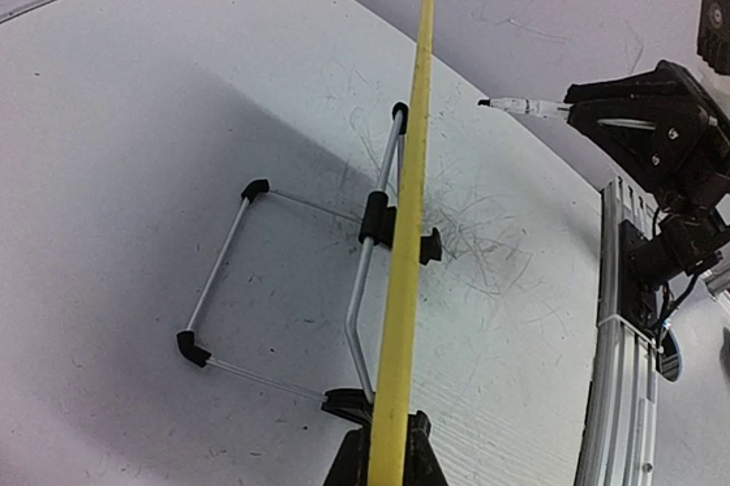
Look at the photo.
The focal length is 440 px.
Query: How far must the jaws travel forward to reach the level of the white marker seen at (514, 106)?
Result: about 18.6 cm
Query: The white marker seen at (514, 106) sideways from the fingers: how far?
Result: right: 7.1 cm
Query: How much do I need to move up or down, in my own frame, to center the gripper on the white marker seen at (514, 106)?
Result: up: 4.1 cm
